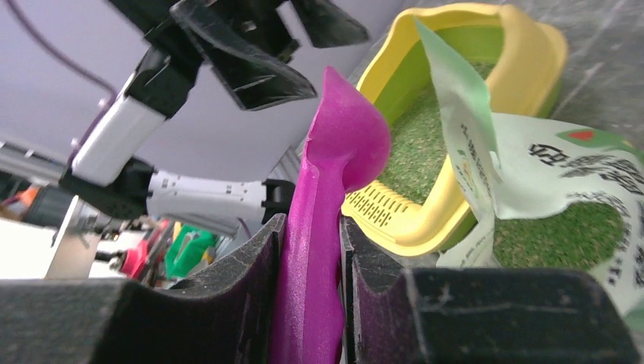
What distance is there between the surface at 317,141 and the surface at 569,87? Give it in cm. Roughly 45.1 centimetres.
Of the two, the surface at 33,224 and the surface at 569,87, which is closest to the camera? The surface at 569,87.
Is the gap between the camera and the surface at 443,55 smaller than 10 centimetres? Nope.
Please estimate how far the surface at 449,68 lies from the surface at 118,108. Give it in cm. Roughly 37.4 centimetres.
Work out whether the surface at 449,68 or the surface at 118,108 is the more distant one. The surface at 118,108.
